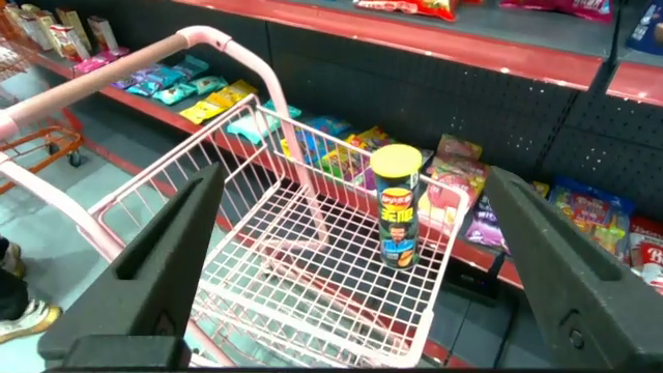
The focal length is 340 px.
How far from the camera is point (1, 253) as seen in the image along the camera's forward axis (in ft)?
4.692

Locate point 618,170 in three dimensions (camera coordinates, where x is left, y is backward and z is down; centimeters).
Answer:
(-63.8, -74.5, -5.0)

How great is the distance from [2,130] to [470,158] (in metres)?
0.915

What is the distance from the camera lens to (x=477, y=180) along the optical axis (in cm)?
81.9

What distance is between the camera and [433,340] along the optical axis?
965mm

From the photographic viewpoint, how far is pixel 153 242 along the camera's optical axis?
0.289 feet

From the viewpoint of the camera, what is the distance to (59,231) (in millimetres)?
1579

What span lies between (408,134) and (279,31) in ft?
1.638

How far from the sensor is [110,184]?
1688mm

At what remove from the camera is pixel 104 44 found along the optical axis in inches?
58.40

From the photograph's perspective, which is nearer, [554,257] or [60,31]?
[554,257]

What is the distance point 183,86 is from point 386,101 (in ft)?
2.516

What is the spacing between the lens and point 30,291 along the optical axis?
139.1 centimetres

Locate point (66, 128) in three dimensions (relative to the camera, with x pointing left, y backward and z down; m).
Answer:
(1.484, -1.863, -0.358)

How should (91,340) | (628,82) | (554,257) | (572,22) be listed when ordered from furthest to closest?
(572,22)
(628,82)
(554,257)
(91,340)

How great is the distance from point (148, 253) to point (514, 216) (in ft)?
0.349

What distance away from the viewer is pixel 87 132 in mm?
1828

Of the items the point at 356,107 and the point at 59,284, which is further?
the point at 59,284

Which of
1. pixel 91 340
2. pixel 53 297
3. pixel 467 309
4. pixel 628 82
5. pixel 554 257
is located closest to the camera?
pixel 91 340

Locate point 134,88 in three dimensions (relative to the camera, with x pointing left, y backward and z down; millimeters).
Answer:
(741, -1248, -391)

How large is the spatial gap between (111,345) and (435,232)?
2.395ft

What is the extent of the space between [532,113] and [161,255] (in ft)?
2.879

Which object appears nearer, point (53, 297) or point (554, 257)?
point (554, 257)
